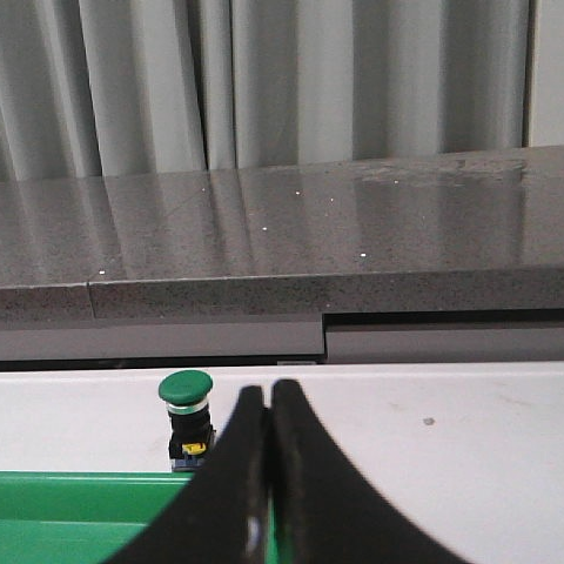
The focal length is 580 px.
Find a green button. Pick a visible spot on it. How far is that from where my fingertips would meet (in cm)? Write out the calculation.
Where the fingertips would meet: at (279, 427), depth ≈ 11.7 cm
Green button: at (182, 388), depth ≈ 40.3 cm
Ahead = object depth − fingertip depth = 40.3 − 11.7 = 28.6 cm
Right of the fingertips ≈ -6.0 cm
Down from the fingertips ≈ 5.2 cm
Distance = √(ahead² + right² + down²) = √(28.6² + (-6.0)² + 5.2²) = 29.7 cm
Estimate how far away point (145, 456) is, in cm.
46.1
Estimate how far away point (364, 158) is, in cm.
105.3
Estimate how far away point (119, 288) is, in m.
0.559
